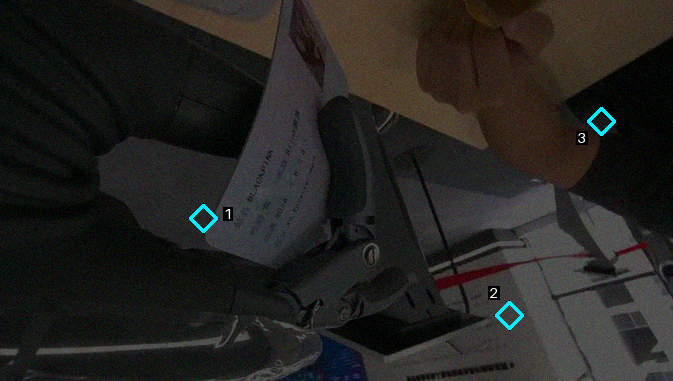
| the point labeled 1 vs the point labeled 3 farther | point labeled 1 |
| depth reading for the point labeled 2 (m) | 4.11 |
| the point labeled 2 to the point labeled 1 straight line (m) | 3.74 |
